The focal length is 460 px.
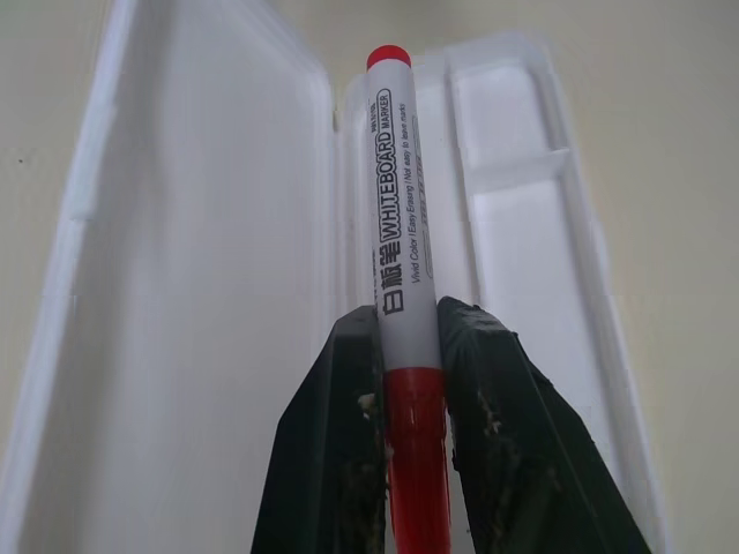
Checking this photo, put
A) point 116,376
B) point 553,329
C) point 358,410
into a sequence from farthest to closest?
point 553,329 > point 116,376 > point 358,410

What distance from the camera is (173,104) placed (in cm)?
11.8

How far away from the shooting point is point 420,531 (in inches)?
3.23

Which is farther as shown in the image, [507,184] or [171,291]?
[507,184]

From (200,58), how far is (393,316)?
100mm

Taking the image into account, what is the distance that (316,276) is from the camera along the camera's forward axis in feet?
0.58

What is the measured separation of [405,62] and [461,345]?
0.267 feet

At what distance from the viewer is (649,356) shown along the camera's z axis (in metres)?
0.14

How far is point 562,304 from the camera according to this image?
0.509 feet

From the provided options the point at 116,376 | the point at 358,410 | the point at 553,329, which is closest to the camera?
the point at 358,410

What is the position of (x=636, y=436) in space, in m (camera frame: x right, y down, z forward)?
(0.080, 0.048, 0.135)

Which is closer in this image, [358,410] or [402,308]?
[358,410]

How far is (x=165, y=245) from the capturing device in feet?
0.35

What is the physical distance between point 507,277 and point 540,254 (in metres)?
0.01

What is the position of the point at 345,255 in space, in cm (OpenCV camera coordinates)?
(-1.0, -0.9, 18.6)

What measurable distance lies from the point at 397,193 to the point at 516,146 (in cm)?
9.9

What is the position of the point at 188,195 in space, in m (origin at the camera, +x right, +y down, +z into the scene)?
(-0.047, -0.022, 0.117)

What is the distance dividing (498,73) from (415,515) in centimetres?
17.7

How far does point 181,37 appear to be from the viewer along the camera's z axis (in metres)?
0.12

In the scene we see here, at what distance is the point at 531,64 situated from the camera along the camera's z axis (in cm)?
18.9

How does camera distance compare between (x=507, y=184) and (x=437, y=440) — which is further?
(x=507, y=184)

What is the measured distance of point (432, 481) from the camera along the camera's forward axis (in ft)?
0.27
